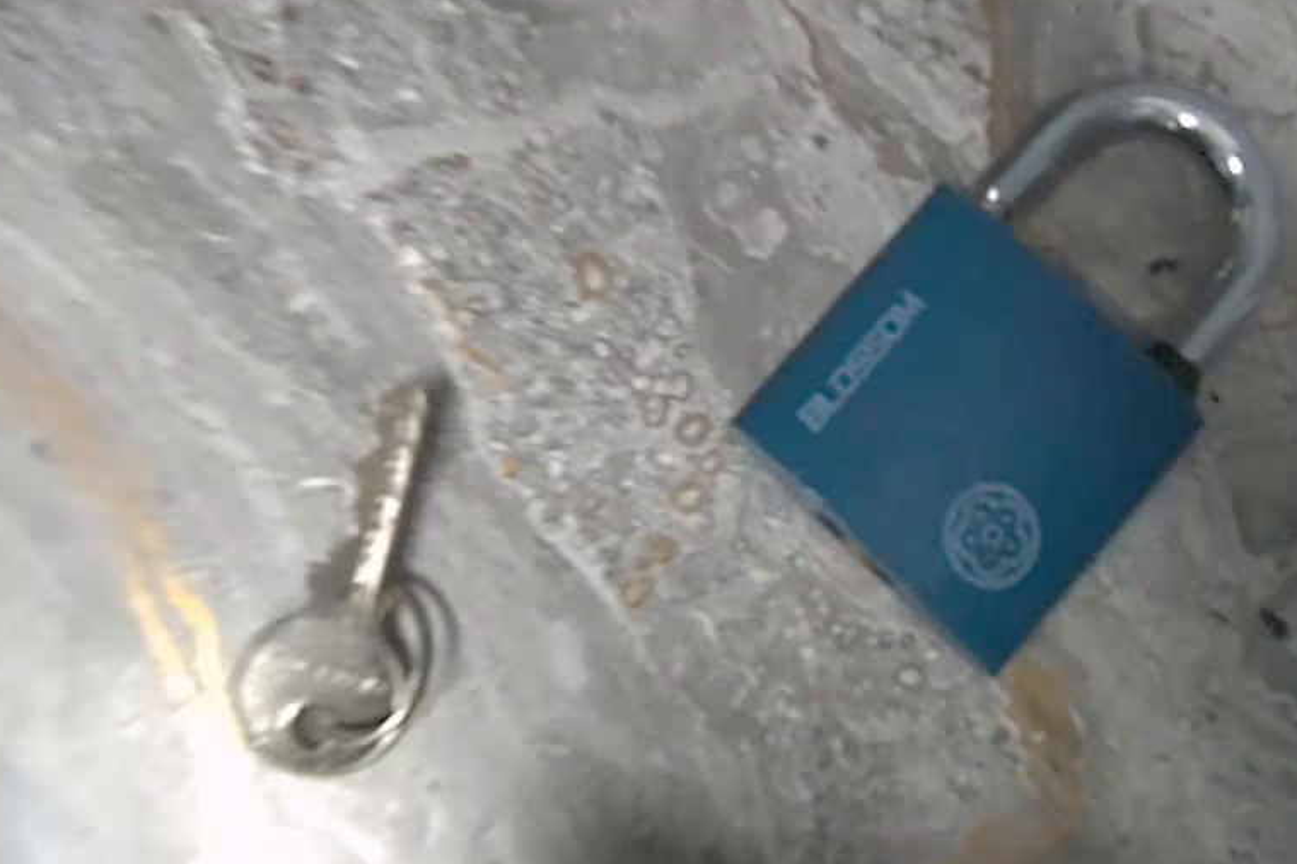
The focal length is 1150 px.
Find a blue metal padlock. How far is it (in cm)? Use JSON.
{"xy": [977, 426], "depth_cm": 11.9}
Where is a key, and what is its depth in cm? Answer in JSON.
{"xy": [328, 682], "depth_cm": 13.3}
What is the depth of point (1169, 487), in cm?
13.1
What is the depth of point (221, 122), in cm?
14.2
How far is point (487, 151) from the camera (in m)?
0.140
